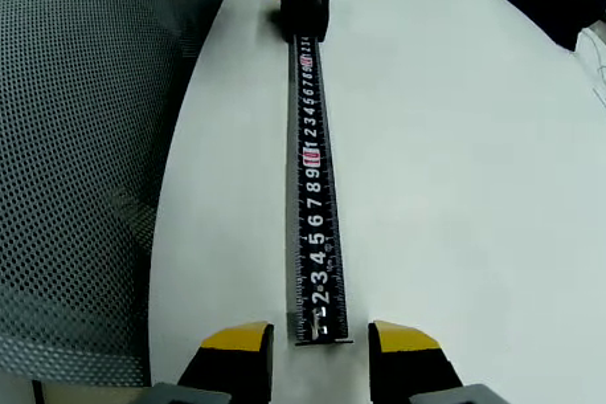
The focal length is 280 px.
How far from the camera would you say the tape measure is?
Looks like 131 mm.
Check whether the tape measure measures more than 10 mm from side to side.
yes
